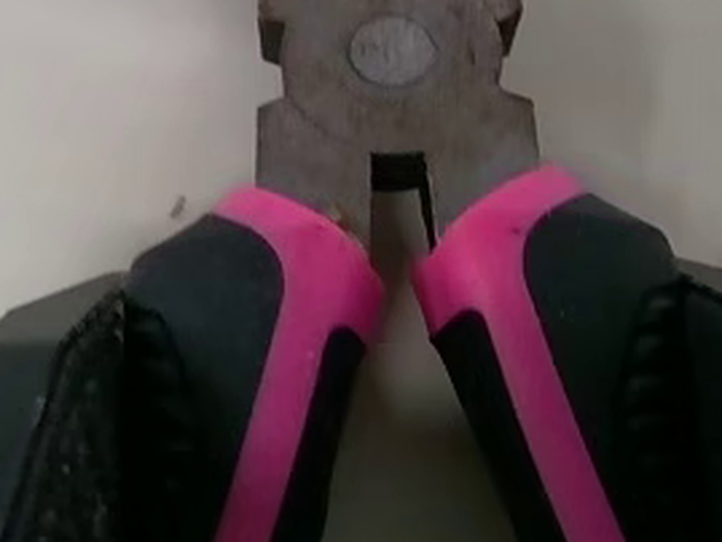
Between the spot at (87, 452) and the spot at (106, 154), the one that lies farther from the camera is the spot at (106, 154).
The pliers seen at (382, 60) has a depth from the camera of 9 cm.
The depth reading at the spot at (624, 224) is 8 cm.
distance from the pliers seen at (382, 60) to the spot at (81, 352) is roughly 4 cm
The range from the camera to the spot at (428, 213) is 9 cm.
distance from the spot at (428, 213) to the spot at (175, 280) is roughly 2 cm
